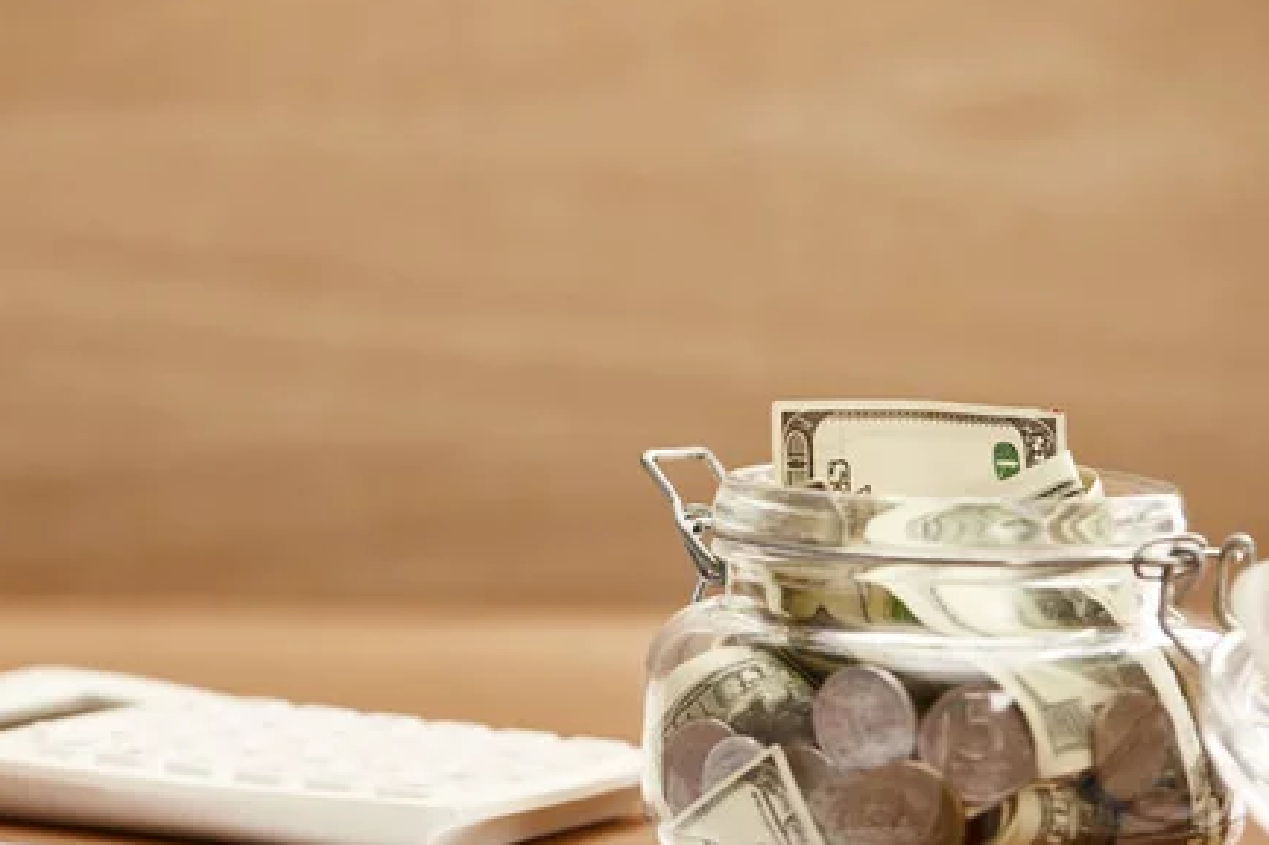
Estimate how far from the lens the white calculator is.
1: 91 centimeters 2: 149 centimeters
1
distance camera the rolled dollar bill at (910, 445)
1: 128 centimeters 2: 57 centimeters 3: 85 centimeters
3
depth of the metal wire bail clamp at (691, 513)
1: 88 centimeters 2: 296 centimeters 3: 161 centimeters
1
Estimate the real-world distance between the coin inside jar at (893, 823) and the metal wire bail clamp at (691, 513).
1: 35 centimeters 2: 11 centimeters 3: 19 centimeters
2
Distance from camera to pixel (150, 805): does it exceed 40 centimeters?
1: Yes 2: No
1
